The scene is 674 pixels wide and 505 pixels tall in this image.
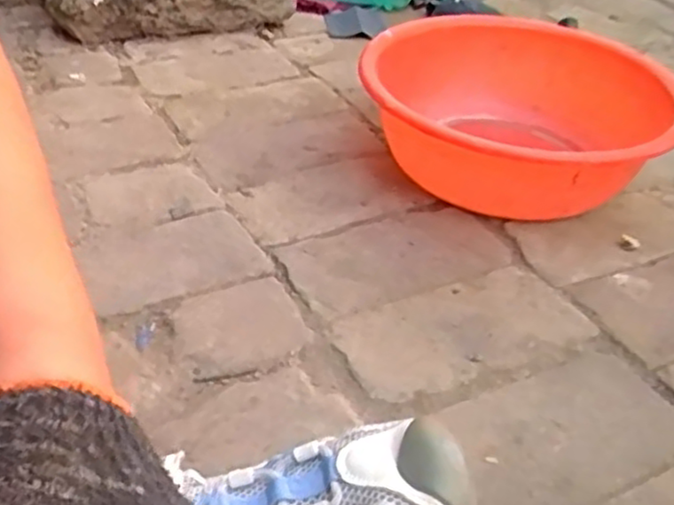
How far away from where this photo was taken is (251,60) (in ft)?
3.691

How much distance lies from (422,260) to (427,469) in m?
0.400

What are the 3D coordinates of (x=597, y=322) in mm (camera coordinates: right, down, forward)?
(241, 65, 664)

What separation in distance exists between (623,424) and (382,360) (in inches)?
7.72

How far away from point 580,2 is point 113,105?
92.0cm

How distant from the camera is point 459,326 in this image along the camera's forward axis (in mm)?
648

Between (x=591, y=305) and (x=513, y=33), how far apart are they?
1.364ft

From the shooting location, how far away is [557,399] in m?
0.587

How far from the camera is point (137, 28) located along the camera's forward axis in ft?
3.623

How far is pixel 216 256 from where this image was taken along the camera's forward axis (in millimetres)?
694

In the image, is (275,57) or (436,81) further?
(275,57)

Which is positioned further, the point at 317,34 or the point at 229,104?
the point at 317,34

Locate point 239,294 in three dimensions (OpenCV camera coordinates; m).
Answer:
(-0.091, 0.040, 0.662)

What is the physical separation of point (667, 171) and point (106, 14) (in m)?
0.819

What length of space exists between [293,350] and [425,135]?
0.261 m

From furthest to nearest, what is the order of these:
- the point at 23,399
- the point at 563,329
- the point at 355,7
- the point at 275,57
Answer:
1. the point at 355,7
2. the point at 275,57
3. the point at 563,329
4. the point at 23,399

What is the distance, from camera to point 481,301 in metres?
0.677

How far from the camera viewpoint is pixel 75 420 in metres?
0.180

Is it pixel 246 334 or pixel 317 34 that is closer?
pixel 246 334

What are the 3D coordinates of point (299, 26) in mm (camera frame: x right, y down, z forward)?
(-67, -401, 1250)

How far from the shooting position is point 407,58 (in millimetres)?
951

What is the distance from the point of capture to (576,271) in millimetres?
710

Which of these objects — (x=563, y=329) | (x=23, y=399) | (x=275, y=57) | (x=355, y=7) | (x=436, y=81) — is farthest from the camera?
(x=355, y=7)
